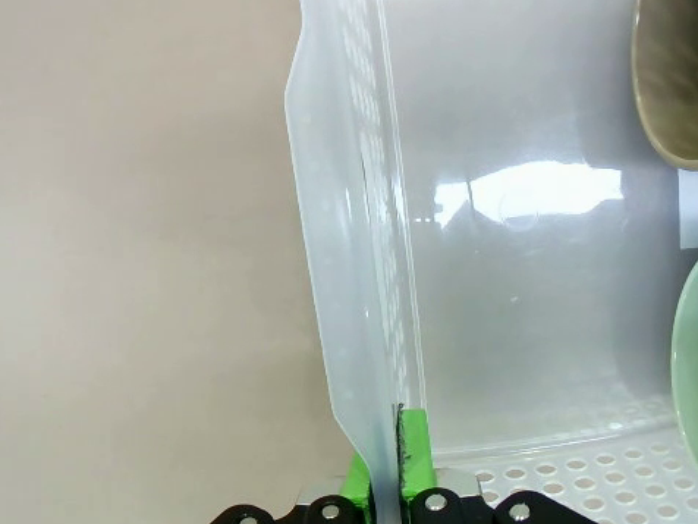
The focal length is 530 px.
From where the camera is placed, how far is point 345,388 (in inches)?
4.48

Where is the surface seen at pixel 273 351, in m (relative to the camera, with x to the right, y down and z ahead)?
(-0.031, 0.037, 0.214)

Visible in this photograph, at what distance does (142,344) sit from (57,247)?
61 millimetres

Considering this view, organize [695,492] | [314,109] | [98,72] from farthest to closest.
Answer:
1. [98,72]
2. [695,492]
3. [314,109]

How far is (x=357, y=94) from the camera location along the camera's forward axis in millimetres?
142

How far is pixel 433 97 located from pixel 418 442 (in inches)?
4.62

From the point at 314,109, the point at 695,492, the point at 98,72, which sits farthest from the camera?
the point at 98,72

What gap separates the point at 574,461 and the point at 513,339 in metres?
0.059

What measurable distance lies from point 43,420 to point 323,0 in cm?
25.7

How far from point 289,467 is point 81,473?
0.126 m

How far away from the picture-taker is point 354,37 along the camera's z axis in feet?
0.463

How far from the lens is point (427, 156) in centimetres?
18.7

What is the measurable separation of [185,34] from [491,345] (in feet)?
0.566

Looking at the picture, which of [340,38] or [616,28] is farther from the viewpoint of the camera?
[616,28]

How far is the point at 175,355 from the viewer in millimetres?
223

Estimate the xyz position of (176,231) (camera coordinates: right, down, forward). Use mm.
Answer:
(-71, -13, 210)

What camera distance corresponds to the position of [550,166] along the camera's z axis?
0.181 meters

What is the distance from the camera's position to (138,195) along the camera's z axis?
0.689ft

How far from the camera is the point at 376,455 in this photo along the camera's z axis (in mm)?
117

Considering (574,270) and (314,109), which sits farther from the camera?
(574,270)

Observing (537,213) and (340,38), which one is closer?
(340,38)

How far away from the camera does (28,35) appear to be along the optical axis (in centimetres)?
20.3

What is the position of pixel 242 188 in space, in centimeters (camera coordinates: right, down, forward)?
(-4.1, -2.8, 20.2)
